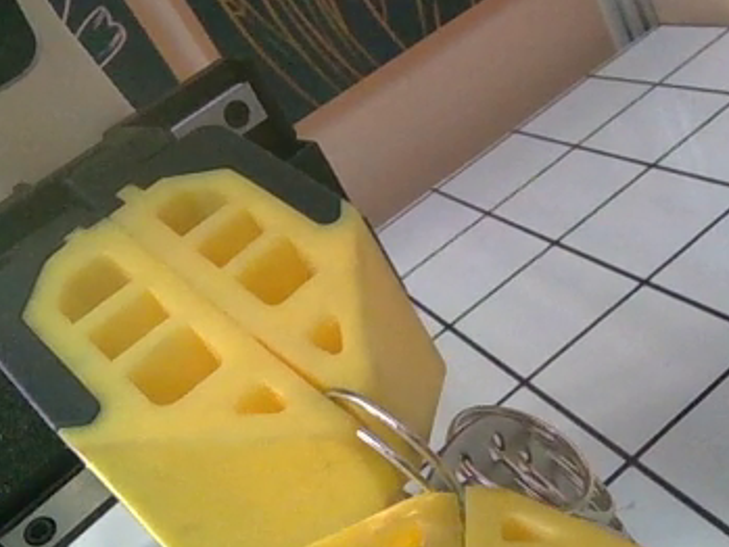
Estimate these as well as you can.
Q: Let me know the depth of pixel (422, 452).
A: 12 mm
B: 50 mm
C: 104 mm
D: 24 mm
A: C
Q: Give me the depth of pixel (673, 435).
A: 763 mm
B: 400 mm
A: B
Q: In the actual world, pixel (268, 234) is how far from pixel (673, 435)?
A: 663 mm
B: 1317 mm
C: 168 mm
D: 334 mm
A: D
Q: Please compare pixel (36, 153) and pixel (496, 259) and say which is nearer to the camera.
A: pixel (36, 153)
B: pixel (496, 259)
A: A
